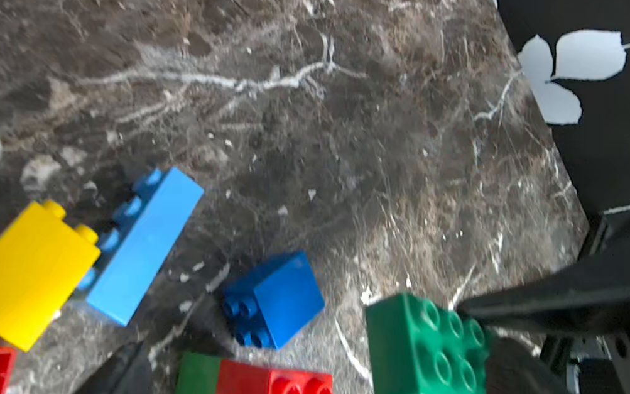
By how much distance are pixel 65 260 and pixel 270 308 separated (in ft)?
0.321

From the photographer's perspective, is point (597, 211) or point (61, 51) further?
point (597, 211)

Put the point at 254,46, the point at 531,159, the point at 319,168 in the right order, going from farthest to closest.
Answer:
the point at 531,159 → the point at 319,168 → the point at 254,46

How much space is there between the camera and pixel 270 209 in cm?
27.5

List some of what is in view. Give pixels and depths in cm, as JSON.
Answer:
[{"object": "yellow brick", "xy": [23, 274], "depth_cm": 16.0}, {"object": "light blue brick", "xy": [144, 244], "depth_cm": 19.0}]

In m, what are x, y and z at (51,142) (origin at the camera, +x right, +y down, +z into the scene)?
(-0.125, -0.025, 0.198)

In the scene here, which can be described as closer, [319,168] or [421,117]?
[319,168]

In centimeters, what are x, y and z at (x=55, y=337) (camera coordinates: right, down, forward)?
(-11.1, 5.4, 19.3)

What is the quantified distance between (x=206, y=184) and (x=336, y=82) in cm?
14.3

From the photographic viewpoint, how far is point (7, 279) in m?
0.157

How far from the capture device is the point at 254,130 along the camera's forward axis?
0.275m

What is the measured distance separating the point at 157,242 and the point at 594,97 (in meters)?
0.675

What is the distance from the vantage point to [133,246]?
0.186 metres

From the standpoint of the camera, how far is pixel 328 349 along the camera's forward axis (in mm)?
289

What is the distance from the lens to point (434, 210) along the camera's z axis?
0.394 m

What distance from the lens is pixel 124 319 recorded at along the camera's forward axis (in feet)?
0.595

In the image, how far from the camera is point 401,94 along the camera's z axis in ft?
1.286

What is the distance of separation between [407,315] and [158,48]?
0.191 metres
